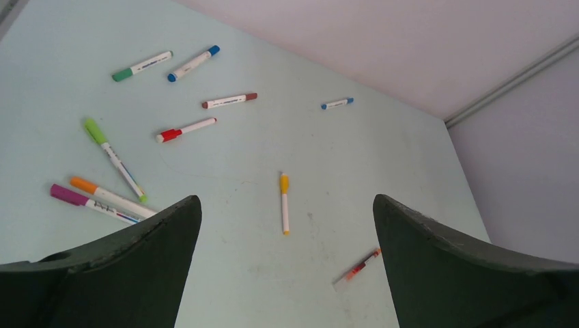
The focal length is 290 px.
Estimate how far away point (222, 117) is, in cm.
53.8
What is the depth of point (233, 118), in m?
0.550
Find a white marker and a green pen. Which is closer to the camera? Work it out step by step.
White marker: pixel (175, 75), depth ~ 51.3 cm
Green pen: pixel (91, 128), depth ~ 40.4 cm
Depths: 40.4 < 51.3
Closer to the camera: green pen
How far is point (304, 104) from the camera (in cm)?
67.3
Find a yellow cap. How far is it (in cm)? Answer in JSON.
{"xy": [284, 180], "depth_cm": 53.1}
